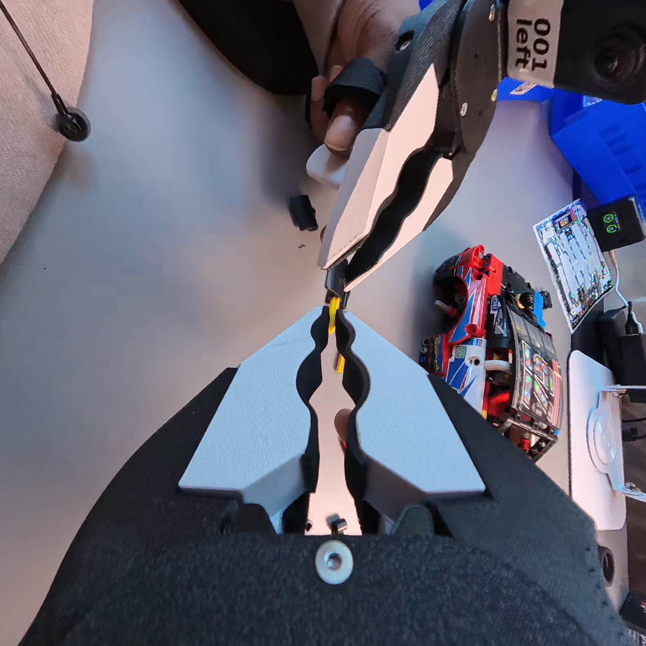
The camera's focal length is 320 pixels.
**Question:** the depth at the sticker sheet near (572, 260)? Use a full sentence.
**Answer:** From the lens, the sticker sheet near (572, 260) is about 18 inches away.

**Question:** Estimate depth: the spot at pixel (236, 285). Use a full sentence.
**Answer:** The spot at pixel (236, 285) sits 8 inches from the camera.

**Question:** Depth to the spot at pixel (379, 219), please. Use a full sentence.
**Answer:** Looking through the camera, the spot at pixel (379, 219) is about 7 inches away.

